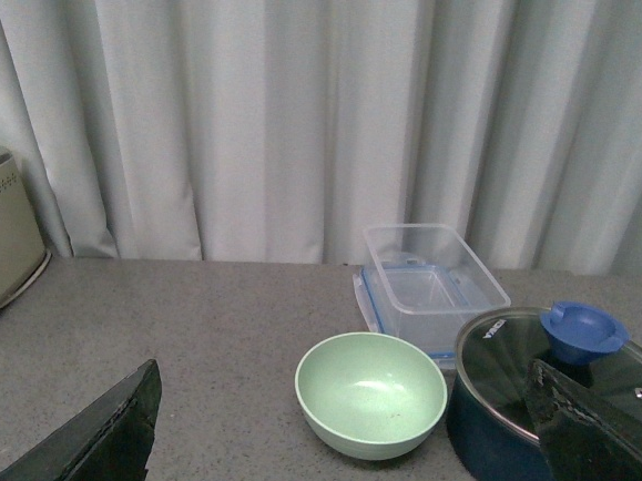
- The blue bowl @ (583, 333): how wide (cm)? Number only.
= 5.1
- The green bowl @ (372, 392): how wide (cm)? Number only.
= 12.7
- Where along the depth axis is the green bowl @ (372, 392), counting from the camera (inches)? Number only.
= 17.4
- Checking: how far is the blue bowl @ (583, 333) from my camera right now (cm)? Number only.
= 33.1
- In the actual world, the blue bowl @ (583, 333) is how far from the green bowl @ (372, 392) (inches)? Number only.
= 7.7
